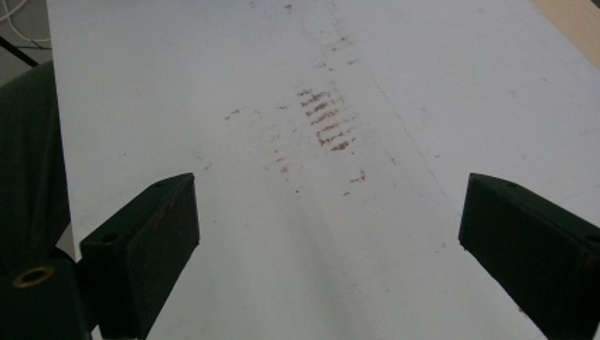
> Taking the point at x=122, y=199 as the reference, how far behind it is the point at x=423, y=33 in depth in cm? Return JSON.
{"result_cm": 5.7}
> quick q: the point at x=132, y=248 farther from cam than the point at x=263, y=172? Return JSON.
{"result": false}
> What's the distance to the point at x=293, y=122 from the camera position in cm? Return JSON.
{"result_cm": 28.8}
